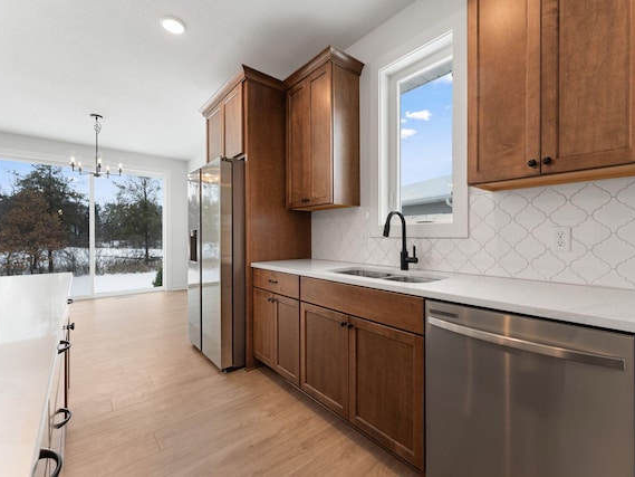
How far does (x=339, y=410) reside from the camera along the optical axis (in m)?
1.79

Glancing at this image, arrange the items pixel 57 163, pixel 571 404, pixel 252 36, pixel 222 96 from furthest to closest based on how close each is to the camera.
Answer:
1. pixel 57 163
2. pixel 222 96
3. pixel 252 36
4. pixel 571 404

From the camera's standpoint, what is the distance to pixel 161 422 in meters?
1.92

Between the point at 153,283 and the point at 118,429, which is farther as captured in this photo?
the point at 153,283

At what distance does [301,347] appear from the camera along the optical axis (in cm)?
208

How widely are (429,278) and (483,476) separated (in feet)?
3.10

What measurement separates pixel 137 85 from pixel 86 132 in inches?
81.8

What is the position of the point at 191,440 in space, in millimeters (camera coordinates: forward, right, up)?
(1753, -706, -1134)

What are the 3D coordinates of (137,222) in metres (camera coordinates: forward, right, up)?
(5.88, -3.36, 0.30)

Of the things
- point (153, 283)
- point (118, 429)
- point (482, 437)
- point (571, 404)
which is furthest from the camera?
point (153, 283)

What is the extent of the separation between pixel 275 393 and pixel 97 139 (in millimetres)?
4981

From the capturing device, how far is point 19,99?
360 centimetres

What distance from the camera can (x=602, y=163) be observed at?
1.15m

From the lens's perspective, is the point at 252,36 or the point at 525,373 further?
the point at 252,36

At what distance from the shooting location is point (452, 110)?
1.94 meters

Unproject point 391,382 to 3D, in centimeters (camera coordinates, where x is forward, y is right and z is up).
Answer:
(150, 36, -70)

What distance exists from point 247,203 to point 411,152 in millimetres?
1411

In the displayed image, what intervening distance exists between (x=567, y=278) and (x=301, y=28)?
8.09 feet

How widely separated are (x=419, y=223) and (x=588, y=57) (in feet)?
3.93

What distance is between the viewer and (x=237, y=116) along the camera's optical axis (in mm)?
2790

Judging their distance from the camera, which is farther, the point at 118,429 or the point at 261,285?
the point at 261,285

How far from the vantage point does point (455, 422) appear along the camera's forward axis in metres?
1.23

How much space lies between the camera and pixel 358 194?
2.52m
